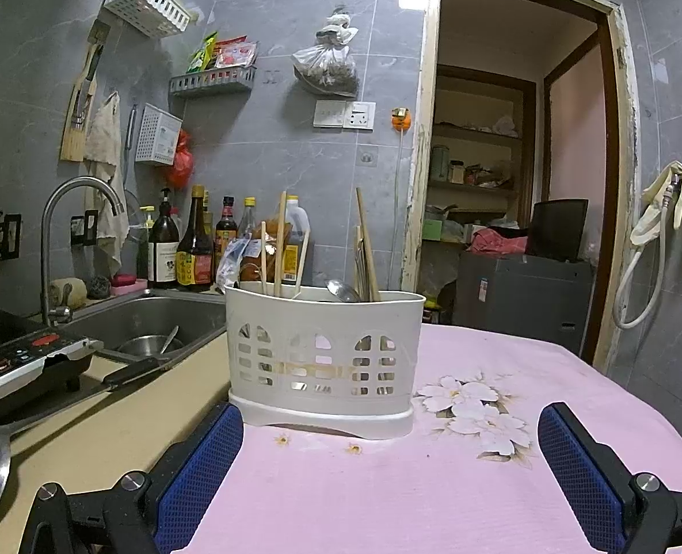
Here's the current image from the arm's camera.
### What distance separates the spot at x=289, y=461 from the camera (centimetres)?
Its depth is about 25.5 cm.

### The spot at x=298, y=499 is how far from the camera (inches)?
8.2 in from the camera.

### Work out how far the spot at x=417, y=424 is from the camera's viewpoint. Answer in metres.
I'd say 0.320 m.

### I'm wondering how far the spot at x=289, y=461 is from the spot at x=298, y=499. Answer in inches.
Roughly 1.9 in.

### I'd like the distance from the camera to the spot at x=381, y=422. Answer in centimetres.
Around 29.7 cm.

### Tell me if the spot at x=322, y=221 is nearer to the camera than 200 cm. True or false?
true

